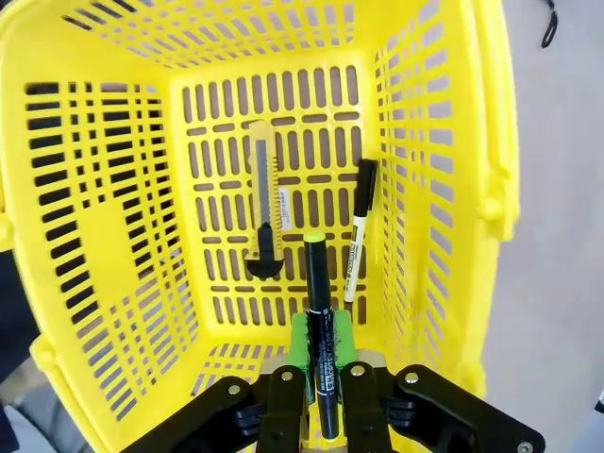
Weighing the pen near <319, 320> against the basket near <491, 142> for camera distance, the nearer is the basket.
From the viewpoint of this photo, the spot at pixel <450, 31> is 10.8 cm away.
The spot at pixel <13, 222> is at a depth of 14.7 cm.
